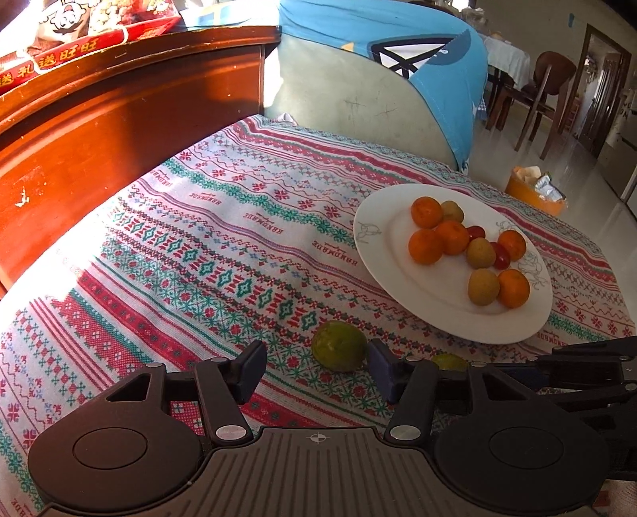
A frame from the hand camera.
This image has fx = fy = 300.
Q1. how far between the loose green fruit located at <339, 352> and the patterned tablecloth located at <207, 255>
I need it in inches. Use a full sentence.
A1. Measured in 3D, the distance from the loose green fruit located at <339, 352> to the patterned tablecloth located at <207, 255> is 5.1 in.

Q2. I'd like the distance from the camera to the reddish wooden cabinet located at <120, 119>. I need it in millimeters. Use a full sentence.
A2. Seen from the camera, the reddish wooden cabinet located at <120, 119> lies at a depth of 213 mm.

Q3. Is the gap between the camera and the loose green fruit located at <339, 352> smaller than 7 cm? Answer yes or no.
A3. no

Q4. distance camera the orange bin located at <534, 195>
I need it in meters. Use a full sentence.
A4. The distance between the lens and the orange bin located at <534, 195> is 0.595 m.

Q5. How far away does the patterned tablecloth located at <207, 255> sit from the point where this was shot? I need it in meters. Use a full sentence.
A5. The patterned tablecloth located at <207, 255> has a depth from the camera of 0.222 m.

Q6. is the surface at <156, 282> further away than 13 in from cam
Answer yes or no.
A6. no

